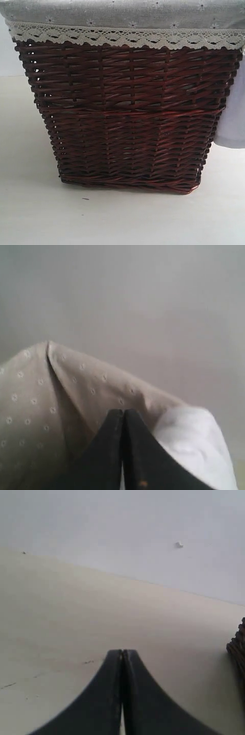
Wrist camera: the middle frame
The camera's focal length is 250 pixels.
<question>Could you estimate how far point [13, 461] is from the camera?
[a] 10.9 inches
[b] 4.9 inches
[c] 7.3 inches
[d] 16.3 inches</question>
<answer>[d]</answer>
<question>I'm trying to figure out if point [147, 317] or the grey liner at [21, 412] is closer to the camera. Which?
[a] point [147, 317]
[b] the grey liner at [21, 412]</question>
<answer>[b]</answer>
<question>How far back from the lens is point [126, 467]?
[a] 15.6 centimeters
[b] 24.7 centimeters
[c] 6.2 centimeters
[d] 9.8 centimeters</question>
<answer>[d]</answer>
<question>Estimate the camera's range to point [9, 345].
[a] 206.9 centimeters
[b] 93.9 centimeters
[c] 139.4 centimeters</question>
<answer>[b]</answer>
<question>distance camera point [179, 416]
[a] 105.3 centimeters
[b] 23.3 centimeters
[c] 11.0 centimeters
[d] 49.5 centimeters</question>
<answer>[b]</answer>
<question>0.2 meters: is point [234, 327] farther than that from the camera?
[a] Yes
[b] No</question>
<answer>[a]</answer>
